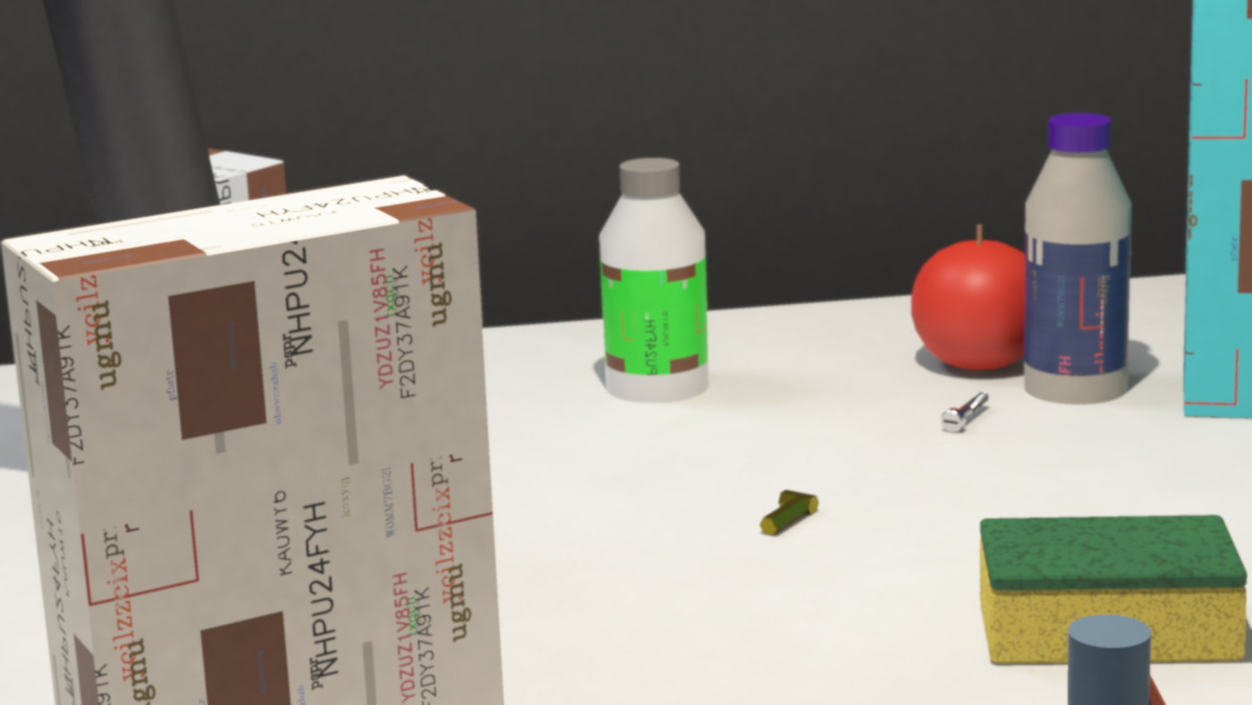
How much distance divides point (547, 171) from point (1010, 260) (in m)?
0.34

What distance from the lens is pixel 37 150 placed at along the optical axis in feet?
4.92

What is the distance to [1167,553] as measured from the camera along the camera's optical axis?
1001 mm

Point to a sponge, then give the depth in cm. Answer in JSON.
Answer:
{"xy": [1112, 576], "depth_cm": 98.3}

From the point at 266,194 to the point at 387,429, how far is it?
44.6 cm

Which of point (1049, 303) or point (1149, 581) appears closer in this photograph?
point (1149, 581)

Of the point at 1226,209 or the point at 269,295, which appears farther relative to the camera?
the point at 1226,209

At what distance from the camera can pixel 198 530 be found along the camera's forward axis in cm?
86.7

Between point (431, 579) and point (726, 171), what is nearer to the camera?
point (431, 579)

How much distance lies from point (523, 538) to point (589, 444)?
12.4 cm

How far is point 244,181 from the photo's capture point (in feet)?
4.27

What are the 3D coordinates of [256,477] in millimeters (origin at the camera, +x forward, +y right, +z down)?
(873, -125, 42)

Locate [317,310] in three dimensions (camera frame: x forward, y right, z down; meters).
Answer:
(0.868, -0.104, -0.014)

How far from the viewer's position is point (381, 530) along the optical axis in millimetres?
901

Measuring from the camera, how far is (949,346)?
132.2 cm

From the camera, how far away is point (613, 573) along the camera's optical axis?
3.609ft

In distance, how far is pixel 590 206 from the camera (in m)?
1.55

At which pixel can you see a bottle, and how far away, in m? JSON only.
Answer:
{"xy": [1078, 268], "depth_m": 1.265}

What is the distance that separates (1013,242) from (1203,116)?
38.6 centimetres
